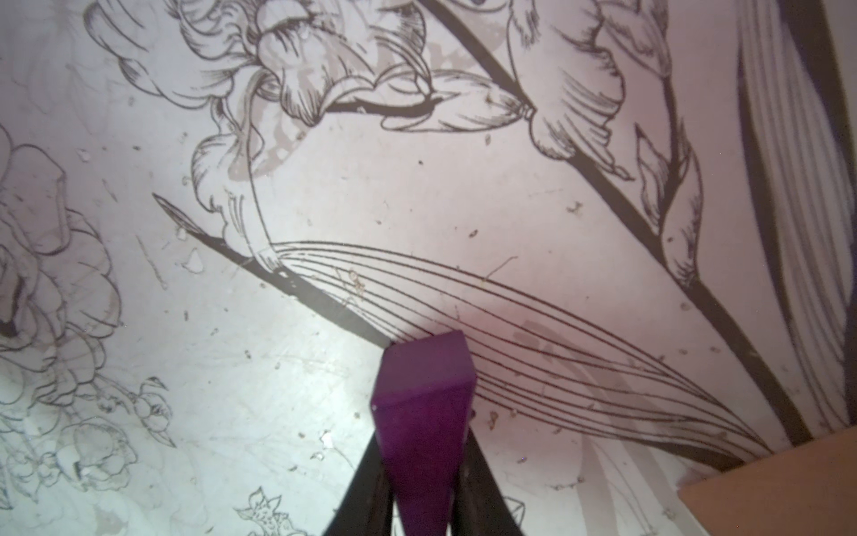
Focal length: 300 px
### Please tell me the depth of the purple wedge at (423, 400) as seen from the camera. Answer in mm.
69 millimeters

### To get the tool pointing straight at the purple wedge at (423, 400), which way do I go and by how much? Answer in mm.
right 0 millimeters; up 30 millimeters

